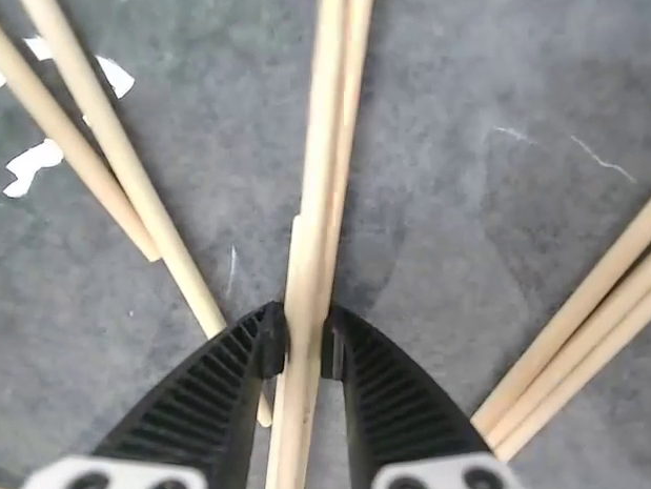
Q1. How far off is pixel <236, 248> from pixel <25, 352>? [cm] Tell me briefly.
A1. Around 6.4 centimeters.

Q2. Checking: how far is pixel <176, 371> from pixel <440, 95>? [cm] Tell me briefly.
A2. Roughly 8.1 centimeters.

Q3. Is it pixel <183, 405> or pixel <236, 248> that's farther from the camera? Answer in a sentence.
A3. That would be pixel <236, 248>.

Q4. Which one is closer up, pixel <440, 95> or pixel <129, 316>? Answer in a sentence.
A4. The closer one is pixel <440, 95>.

